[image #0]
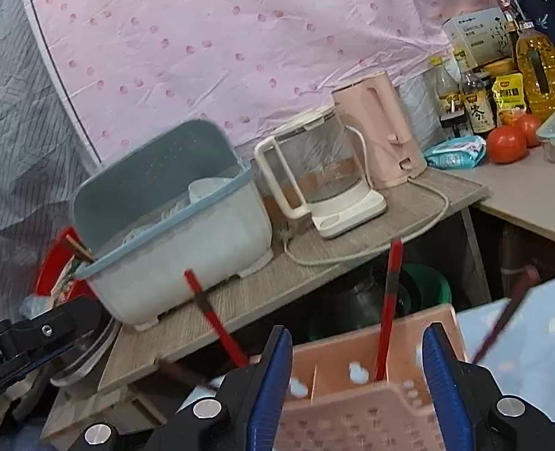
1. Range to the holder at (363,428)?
Around 24.6 centimeters.
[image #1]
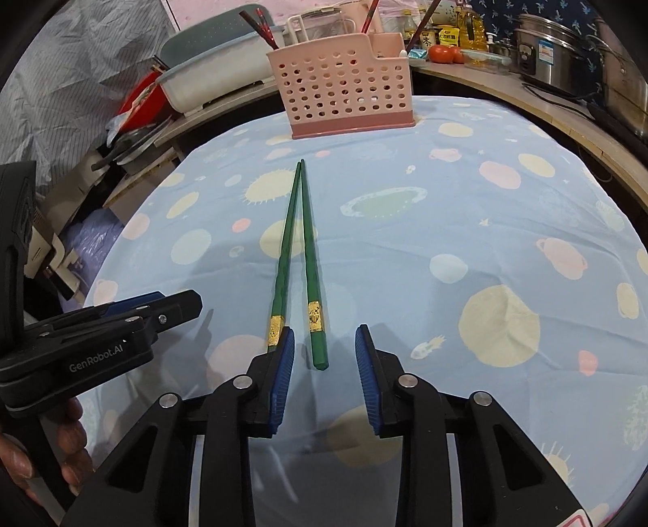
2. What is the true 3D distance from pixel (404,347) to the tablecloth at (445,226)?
Around 9.7 centimeters.
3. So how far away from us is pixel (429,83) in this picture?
Around 56.8 centimeters.
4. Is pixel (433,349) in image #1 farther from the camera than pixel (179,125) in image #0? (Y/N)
N.
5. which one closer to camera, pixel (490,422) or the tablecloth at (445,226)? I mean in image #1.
Pixel (490,422).
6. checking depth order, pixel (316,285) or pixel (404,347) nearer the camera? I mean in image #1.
Pixel (404,347).
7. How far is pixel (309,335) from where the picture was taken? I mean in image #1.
Around 13.9 centimeters.
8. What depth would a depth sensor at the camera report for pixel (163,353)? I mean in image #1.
Around 15.1 centimeters.
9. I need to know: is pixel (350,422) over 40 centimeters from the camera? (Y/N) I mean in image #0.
N.
